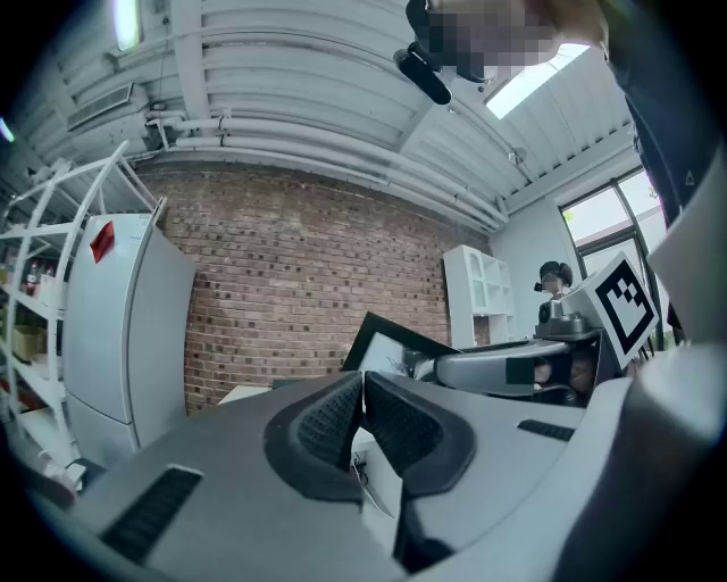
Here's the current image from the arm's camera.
Question: Please verify whether the lens is less than 9 feet from the spot at x=399, y=260.
[A] Yes
[B] No
Answer: A

Question: Please verify whether the lens is less than 2 feet from the spot at x=473, y=155.
[A] Yes
[B] No
Answer: B

Question: Please verify whether the lens is less than 2 feet from the spot at x=368, y=301.
[A] Yes
[B] No
Answer: B

Question: Please verify whether the lens is less than 7 feet from the spot at x=314, y=288.
[A] No
[B] Yes
Answer: B

Question: Please verify whether the lens is less than 3 feet from the spot at x=432, y=288.
[A] Yes
[B] No
Answer: B

Question: Please verify whether the lens is less than 2 feet from the spot at x=297, y=149.
[A] No
[B] Yes
Answer: A

Question: Give the depth of the spot at x=392, y=317 relative to the camera.
[A] 4.9 feet
[B] 12.2 feet
[C] 3.1 feet
[D] 7.7 feet
Answer: A

